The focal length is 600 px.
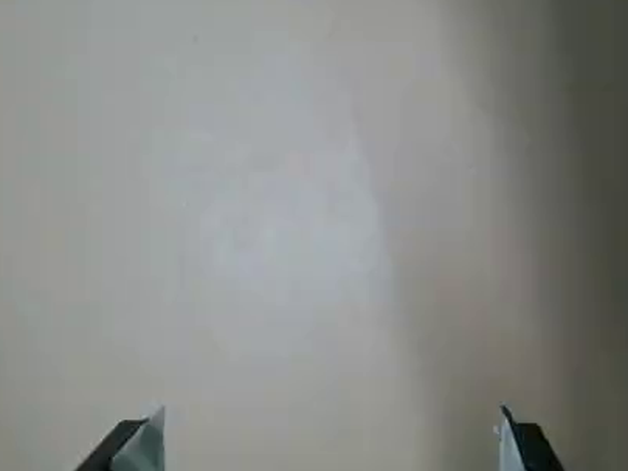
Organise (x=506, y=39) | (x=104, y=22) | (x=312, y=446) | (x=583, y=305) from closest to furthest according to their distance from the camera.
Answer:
(x=506, y=39)
(x=104, y=22)
(x=583, y=305)
(x=312, y=446)

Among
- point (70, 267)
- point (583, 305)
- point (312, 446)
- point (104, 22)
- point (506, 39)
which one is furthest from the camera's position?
point (312, 446)

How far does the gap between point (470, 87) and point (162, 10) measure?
0.840ft

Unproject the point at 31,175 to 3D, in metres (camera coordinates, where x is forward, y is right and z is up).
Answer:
(0.555, -0.249, 0.053)

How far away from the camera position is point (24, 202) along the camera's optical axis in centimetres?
56.4

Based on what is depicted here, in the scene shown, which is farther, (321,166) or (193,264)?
(193,264)

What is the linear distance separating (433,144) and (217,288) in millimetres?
239

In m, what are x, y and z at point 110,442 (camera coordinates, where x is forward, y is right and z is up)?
(0.131, -0.043, -0.044)

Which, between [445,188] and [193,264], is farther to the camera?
[193,264]

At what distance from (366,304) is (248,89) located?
0.219m

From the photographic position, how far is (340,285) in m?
0.557

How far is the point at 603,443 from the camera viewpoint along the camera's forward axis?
58.2 centimetres

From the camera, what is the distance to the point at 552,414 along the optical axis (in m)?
0.577

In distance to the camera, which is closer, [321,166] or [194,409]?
[321,166]

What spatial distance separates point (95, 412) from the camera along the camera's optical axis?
0.638m

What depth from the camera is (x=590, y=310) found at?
535 millimetres

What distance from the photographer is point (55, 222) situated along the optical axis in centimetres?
56.8

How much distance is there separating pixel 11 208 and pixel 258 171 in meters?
0.231

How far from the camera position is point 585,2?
44.9 cm

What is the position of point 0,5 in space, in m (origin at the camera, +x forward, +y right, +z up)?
(0.506, -0.252, 0.186)

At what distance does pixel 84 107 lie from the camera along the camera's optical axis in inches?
20.75

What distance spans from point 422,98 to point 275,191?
150 millimetres

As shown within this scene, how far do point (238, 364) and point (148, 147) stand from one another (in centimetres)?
22.4
